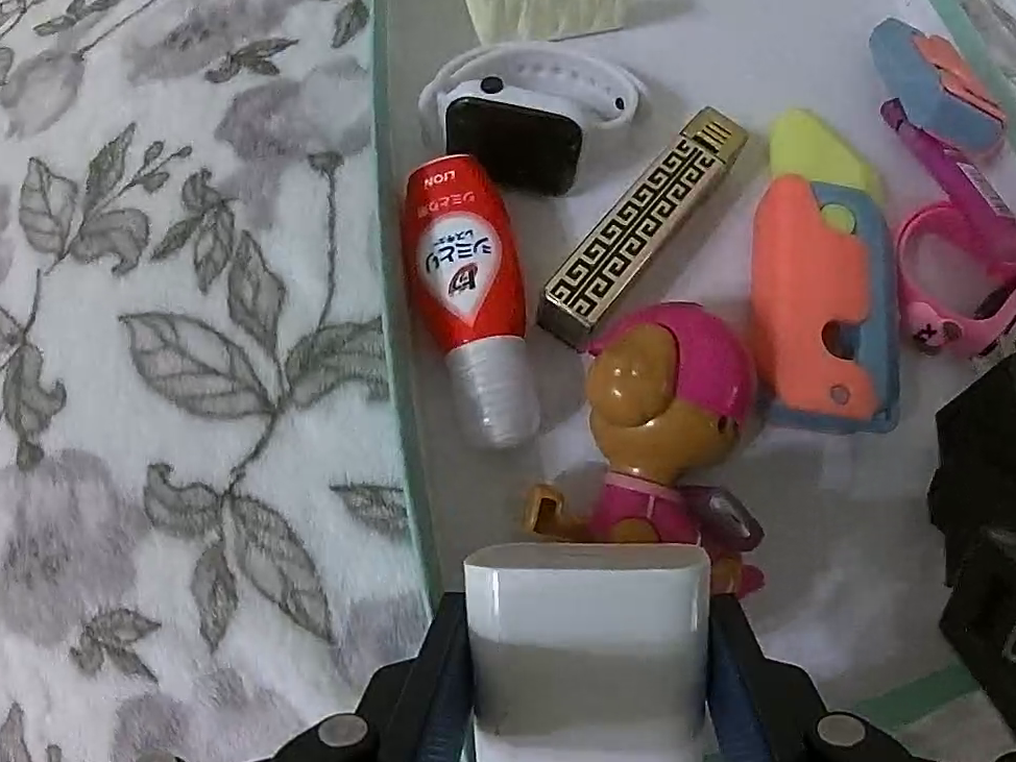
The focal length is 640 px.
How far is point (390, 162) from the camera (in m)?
0.14
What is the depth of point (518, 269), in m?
0.15
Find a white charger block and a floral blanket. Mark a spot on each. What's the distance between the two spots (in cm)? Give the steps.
White charger block: at (588, 641), depth ≈ 9.8 cm
Floral blanket: at (78, 505), depth ≈ 13.8 cm
Offset in the image plane ≈ 14.3 cm
Depth offset = 13.8 − 9.8 = 4.0 cm
Straight-line distance = √(offset in the image plane² + depth offset²) = √(14.3² + 4.0²) = 14.8 cm
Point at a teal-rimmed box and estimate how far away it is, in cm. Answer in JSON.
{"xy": [930, 693], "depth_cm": 13.7}
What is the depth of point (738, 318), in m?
0.17
